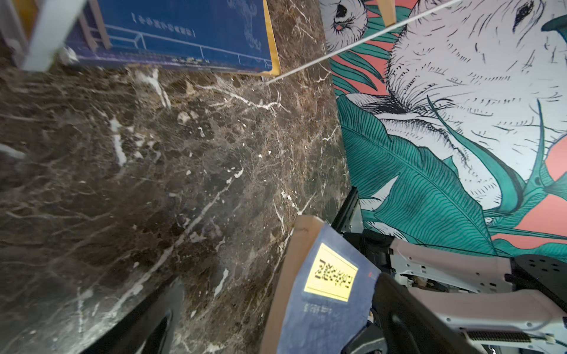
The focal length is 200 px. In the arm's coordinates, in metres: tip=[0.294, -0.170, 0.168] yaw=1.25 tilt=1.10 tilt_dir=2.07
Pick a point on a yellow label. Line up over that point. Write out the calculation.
Yellow label: at (333, 272)
Going straight down, the gripper lands at: (140, 256)
Gap right in the image ≈ 0.078 m
Gap up in the image ≈ -0.008 m
Image right, in the arm's axes = (cos(yaw), sin(yaw)) = (cos(1.25), sin(1.25)) = (0.315, 0.949)
Image up, in the arm's axes = (-sin(yaw), cos(yaw)) = (-0.949, 0.315)
Move = gap right × image right + gap up × image up = 0.078 × (0.315, 0.949) + (-0.008) × (-0.949, 0.315) = (0.032, 0.072) m
Target = tip + move = (0.294, -0.170) + (0.032, 0.072) = (0.326, -0.098) m
Distance to move = √(0.032² + 0.072²) = 0.079 m
Lined up to begin with (within 0.02 m)? 0.079 ≥ 0.02, so no
